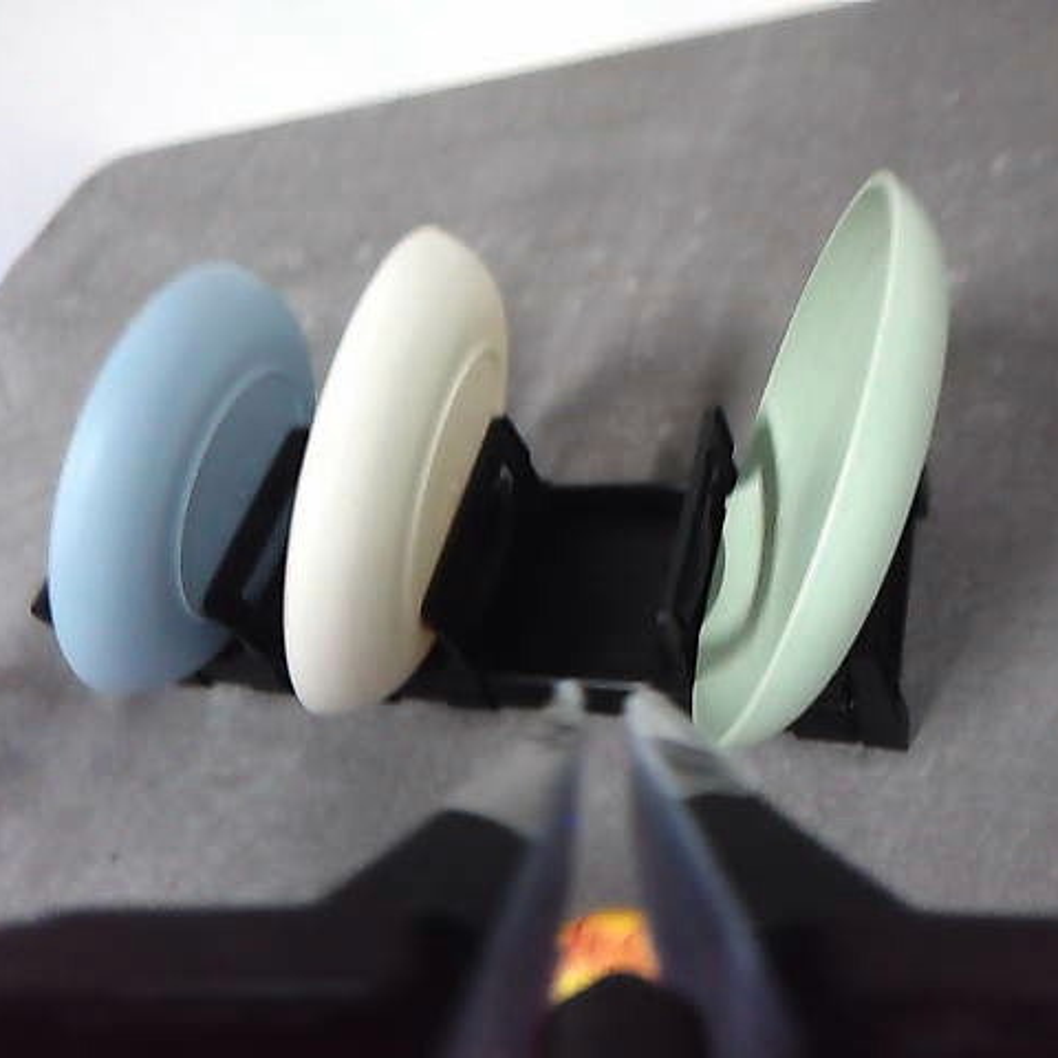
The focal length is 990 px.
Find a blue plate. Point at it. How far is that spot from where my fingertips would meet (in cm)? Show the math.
Where the fingertips would meet: at (605, 717), depth ≈ 13.4 cm
Blue plate: at (199, 395), depth ≈ 40.8 cm
Forward = object depth - fingertip depth = 40.8 - 13.4 = 27.4 cm
Right of the fingertips ≈ -16.6 cm
Down from the fingertips ≈ -7.9 cm
Straight-line distance = √(forward² + right² + down²) = √(27.4² + (-16.6)² + (-7.9)²) = 33.0 cm
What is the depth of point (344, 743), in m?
0.465
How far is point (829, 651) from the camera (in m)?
0.266
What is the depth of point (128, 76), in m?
0.894
